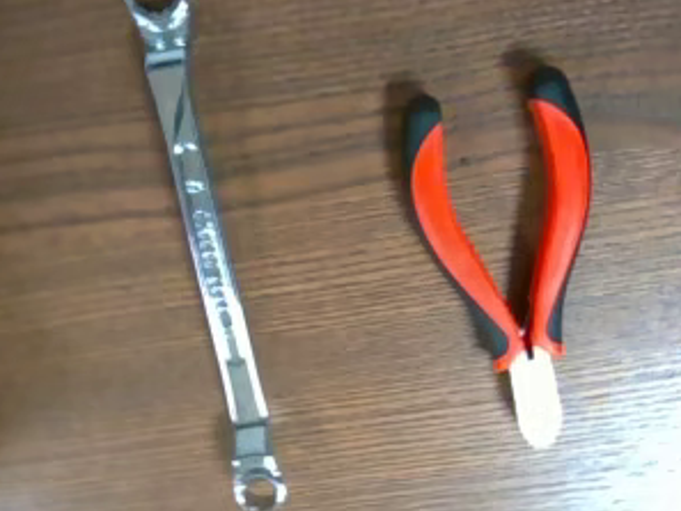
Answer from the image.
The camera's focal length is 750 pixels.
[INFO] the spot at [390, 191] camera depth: 22.2 cm.
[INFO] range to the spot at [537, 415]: 22.6 cm.
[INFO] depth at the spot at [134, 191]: 22.4 cm.
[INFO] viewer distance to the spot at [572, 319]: 22.9 cm.
